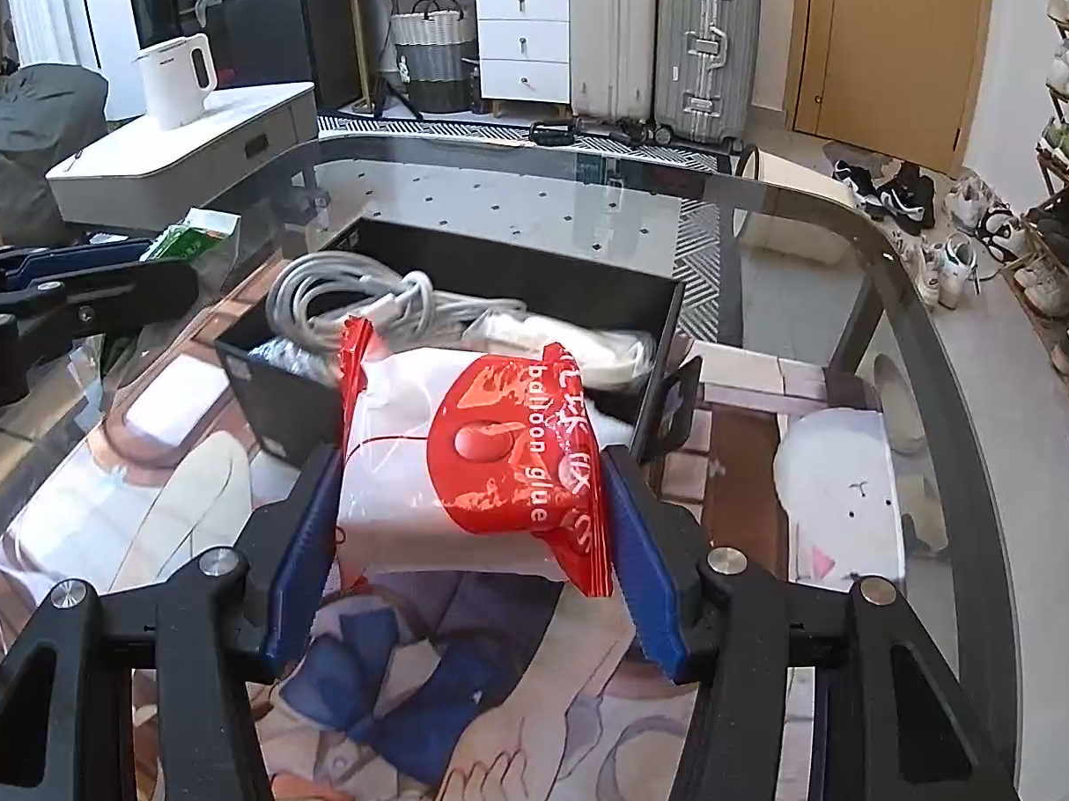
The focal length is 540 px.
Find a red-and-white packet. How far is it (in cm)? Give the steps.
Pixel: (472, 465)
Edges: (344, 449), (599, 464)
Size in the image = sqrt((599 - 344)**2 + (464 - 449)**2) = 255 px
Actual size ~ 5.2 cm
Distance = focal length * actual size / size in the image = 540 * 5.2 / 255 = 11.0 cm
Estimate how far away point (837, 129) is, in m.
1.841
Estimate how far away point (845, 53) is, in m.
1.621
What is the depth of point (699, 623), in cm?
6.3
